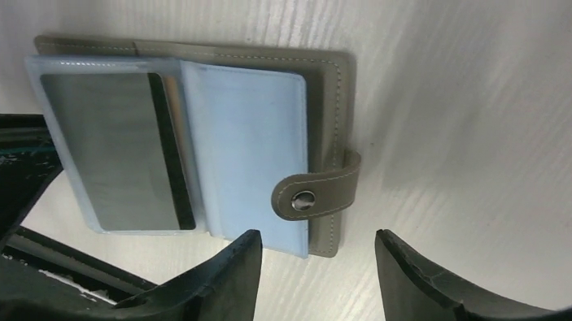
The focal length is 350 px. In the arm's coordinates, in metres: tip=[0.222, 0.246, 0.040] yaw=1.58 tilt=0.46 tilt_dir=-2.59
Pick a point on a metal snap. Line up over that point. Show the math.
Metal snap: pixel (304, 198)
Going straight down, the gripper lands at: (334, 198)
Offset right in the picture ≈ -0.003 m
Offset up in the picture ≈ 0.020 m
Picture right, in the arm's axes = (cos(yaw), sin(yaw)) = (cos(1.58), sin(1.58)) = (-0.009, 1.000)
Picture up, in the arm's axes = (-sin(yaw), cos(yaw)) = (-1.000, -0.009)
Move = offset right · picture right + offset up · picture up = -0.003 · (-0.009, 1.000) + 0.020 · (-1.000, -0.009) = (-0.020, -0.003) m
Goal = tip + move = (0.222, 0.246) + (-0.020, -0.003) = (0.202, 0.243) m
Length of the move = √((-0.020)² + (-0.003)²) = 0.02022 m
Already lined up (within 0.02 m)? 0.02022 ≥ 0.02, so no
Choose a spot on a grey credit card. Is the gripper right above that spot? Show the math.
Grey credit card: pixel (111, 109)
Going straight down, the gripper lands at: (334, 198)
Offset right in the picture ≈ -0.103 m
Offset up in the picture ≈ 0.044 m
Picture right, in the arm's axes = (cos(yaw), sin(yaw)) = (cos(1.58), sin(1.58)) = (-0.009, 1.000)
Picture up, in the arm's axes = (-sin(yaw), cos(yaw)) = (-1.000, -0.009)
Move = offset right · picture right + offset up · picture up = -0.103 · (-0.009, 1.000) + 0.044 · (-1.000, -0.009) = (-0.043, -0.103) m
Goal = tip + move = (0.222, 0.246) + (-0.043, -0.103) = (0.179, 0.143) m
Length of the move = √((-0.043)² + (-0.103)²) = 0.112 m
Lined up (within 0.02 m)? 0.112 ≥ 0.02, so no
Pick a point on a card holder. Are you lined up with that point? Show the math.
Card holder: pixel (324, 67)
Going straight down, the gripper lands at: (334, 198)
Offset right in the picture ≈ -0.005 m
Offset up in the picture ≈ 0.063 m
Picture right, in the arm's axes = (cos(yaw), sin(yaw)) = (cos(1.58), sin(1.58)) = (-0.009, 1.000)
Picture up, in the arm's axes = (-sin(yaw), cos(yaw)) = (-1.000, -0.009)
Move = offset right · picture right + offset up · picture up = -0.005 · (-0.009, 1.000) + 0.063 · (-1.000, -0.009) = (-0.063, -0.006) m
Goal = tip + move = (0.222, 0.246) + (-0.063, -0.006) = (0.159, 0.240) m
Length of the move = √((-0.063)² + (-0.006)²) = 0.063 m
Lined up (within 0.02 m)? 0.063 ≥ 0.02, so no
